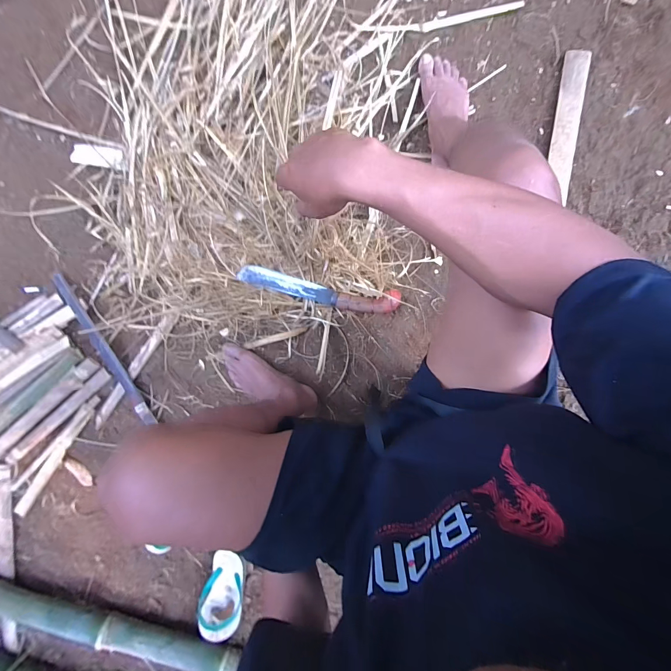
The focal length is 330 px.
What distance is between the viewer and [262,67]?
0.689 meters

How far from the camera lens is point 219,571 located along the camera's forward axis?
32.37 inches

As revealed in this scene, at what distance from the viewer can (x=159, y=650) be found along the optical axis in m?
0.828

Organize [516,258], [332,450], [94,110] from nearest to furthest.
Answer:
[516,258] < [332,450] < [94,110]

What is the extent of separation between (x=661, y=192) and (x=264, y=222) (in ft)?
2.546

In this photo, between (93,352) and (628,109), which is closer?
(628,109)

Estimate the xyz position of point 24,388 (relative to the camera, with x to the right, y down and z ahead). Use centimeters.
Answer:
(-79.5, 13.5, 84.5)

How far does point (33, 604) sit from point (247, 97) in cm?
137.6

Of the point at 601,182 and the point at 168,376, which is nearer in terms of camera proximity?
the point at 601,182

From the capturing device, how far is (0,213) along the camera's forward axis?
786 mm

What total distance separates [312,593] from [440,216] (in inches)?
18.82

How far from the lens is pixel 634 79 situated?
0.637 m

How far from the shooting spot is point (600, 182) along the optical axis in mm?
652

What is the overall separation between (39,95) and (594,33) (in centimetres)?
120.1

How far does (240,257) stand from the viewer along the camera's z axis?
2.410 ft

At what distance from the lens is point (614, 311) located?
0.220m

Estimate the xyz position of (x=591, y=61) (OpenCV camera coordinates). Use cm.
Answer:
(49.6, -53.0, 64.0)

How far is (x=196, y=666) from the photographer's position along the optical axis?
846 mm

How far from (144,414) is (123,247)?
0.391 metres

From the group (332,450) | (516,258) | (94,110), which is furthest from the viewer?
(94,110)

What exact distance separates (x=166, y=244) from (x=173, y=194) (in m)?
0.106

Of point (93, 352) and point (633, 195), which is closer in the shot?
point (633, 195)

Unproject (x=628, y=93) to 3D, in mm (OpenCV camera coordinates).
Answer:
(561, -465, 634)
